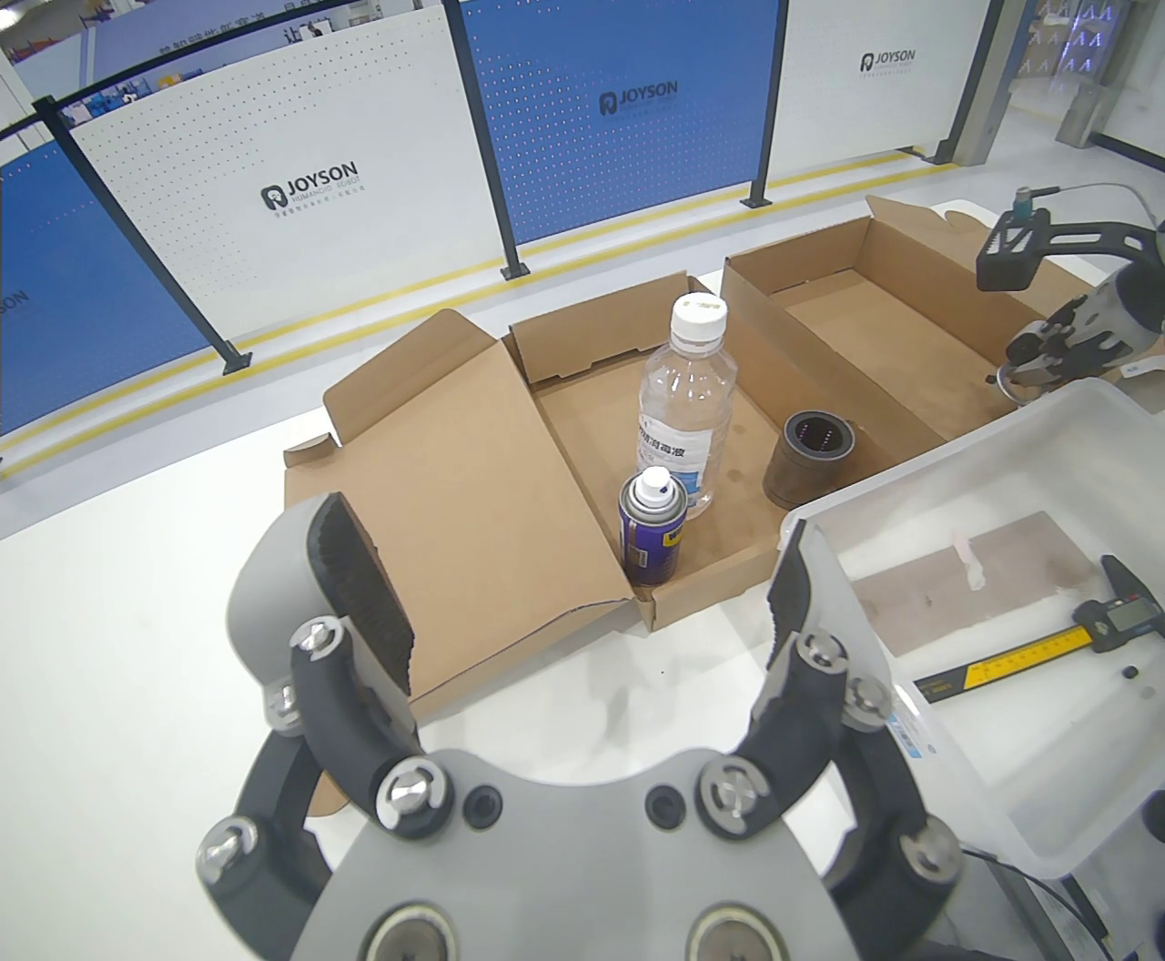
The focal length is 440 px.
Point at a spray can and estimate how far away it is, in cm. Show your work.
Location: (653, 501)
Opposite edges: (621, 526), (682, 526)
Size in the image = 682 - 621 = 61 px
Physical size: about 3.9 cm
Depth = focal length * physical size / size in the image = 440 * 3.9 / 61 = 28.1 cm
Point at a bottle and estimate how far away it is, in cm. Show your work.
Location: (689, 379)
Opposite edges: (639, 397), (731, 410)
Size in the image = sqrt((731 - 639)^2 + (410 - 397)^2) = 93 px
Physical size: about 5.8 cm
Depth = focal length * physical size / size in the image = 440 * 5.8 / 93 = 27.4 cm
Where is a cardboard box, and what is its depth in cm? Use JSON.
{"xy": [879, 291], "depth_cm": 52.1}
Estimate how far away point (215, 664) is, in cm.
34.9
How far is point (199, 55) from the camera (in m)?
1.309
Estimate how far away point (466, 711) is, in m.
0.307
